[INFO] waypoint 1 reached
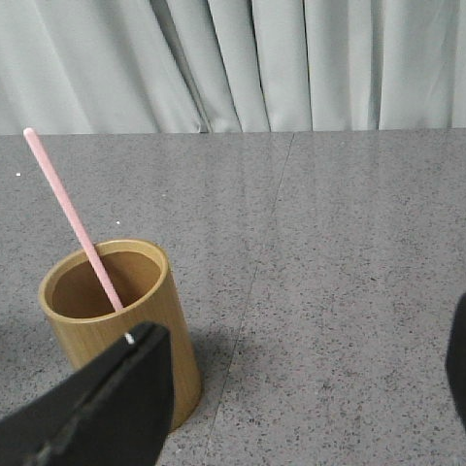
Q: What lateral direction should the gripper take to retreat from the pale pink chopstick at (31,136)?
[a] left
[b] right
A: [b] right
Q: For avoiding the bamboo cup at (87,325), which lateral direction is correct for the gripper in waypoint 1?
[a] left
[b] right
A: [b] right
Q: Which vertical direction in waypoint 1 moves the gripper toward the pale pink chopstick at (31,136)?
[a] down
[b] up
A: [b] up
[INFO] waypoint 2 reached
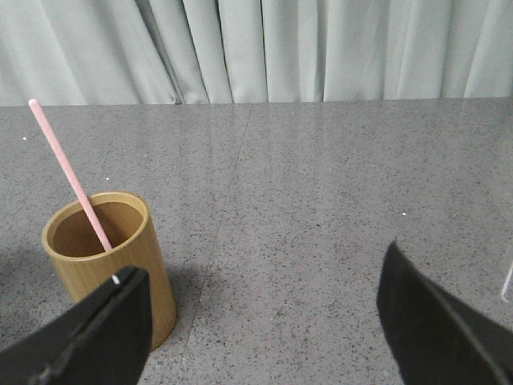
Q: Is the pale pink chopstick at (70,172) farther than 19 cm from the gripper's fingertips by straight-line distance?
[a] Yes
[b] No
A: [a] Yes
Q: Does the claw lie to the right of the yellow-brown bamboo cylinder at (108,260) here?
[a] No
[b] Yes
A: [b] Yes
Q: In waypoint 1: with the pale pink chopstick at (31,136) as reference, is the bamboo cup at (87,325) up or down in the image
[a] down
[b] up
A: [a] down
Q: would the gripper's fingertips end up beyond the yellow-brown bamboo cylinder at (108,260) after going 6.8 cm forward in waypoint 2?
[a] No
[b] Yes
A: [a] No
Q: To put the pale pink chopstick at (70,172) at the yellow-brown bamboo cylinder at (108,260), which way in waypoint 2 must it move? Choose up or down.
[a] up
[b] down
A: [b] down
